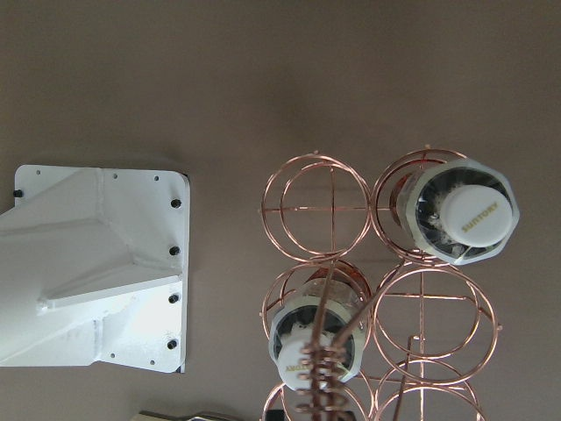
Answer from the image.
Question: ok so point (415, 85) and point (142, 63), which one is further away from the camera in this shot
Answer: point (142, 63)

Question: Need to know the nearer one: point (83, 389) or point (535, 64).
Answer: point (535, 64)

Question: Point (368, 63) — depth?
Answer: 0.454 m

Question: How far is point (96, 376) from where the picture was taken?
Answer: 0.574 m

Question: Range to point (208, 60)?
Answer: 0.498 m

